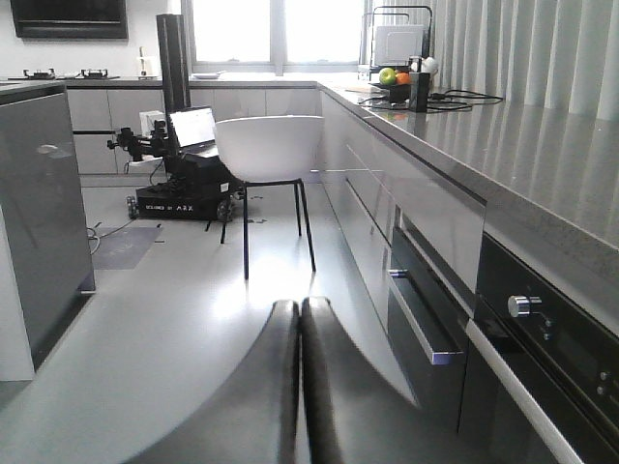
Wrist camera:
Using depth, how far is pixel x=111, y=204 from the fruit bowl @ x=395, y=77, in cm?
Best guess: 236.6 centimetres.
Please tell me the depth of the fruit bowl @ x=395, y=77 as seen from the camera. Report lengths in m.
2.187 metres, roughly.
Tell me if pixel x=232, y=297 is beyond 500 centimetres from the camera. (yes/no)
No
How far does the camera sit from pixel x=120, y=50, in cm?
Around 450.4 centimetres.
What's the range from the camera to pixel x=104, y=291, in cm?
Close to 226.5 centimetres.
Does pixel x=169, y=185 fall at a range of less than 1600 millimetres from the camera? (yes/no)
No
